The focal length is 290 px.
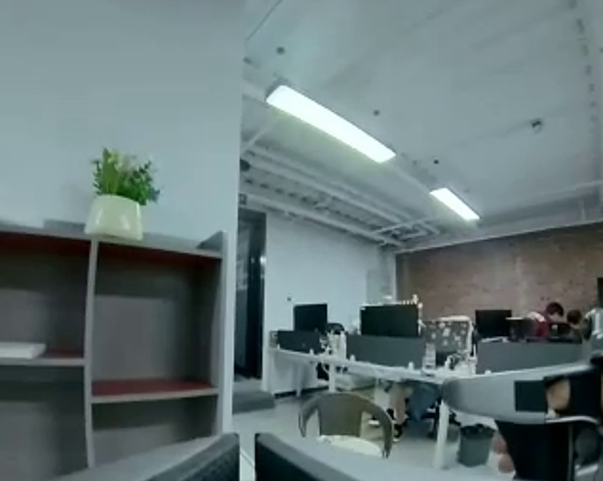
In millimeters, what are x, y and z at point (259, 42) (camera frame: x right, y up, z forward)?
(-219, 1300, 1746)

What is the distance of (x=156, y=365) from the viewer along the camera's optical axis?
0.518 m

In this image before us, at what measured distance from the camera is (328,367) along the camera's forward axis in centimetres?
328.4

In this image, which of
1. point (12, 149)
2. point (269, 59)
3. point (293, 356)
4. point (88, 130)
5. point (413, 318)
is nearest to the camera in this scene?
point (12, 149)

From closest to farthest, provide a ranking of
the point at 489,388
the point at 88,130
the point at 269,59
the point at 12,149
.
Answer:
the point at 489,388 < the point at 12,149 < the point at 88,130 < the point at 269,59

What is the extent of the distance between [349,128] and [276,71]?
0.658 m

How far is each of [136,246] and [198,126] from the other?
1.395 ft

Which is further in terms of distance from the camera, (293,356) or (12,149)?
(293,356)

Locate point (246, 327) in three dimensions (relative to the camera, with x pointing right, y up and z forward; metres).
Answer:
(-0.714, -1.156, 3.621)

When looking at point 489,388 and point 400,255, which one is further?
point 400,255

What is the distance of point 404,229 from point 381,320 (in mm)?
2702

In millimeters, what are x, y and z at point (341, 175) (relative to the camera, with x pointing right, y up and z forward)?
(460, 740, 3374)

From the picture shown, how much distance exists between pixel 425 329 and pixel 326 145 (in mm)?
1904

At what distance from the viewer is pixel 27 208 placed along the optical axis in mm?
359

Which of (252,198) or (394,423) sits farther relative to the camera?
(252,198)

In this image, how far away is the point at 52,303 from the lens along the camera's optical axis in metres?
0.409

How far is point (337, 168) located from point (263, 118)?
1116 mm

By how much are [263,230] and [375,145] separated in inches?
83.15

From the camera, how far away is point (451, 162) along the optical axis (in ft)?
10.216

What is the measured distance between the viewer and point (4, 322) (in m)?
0.339

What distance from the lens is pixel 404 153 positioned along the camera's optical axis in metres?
3.002

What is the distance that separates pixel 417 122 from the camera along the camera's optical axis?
8.334 ft

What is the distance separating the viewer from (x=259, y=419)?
2664 mm
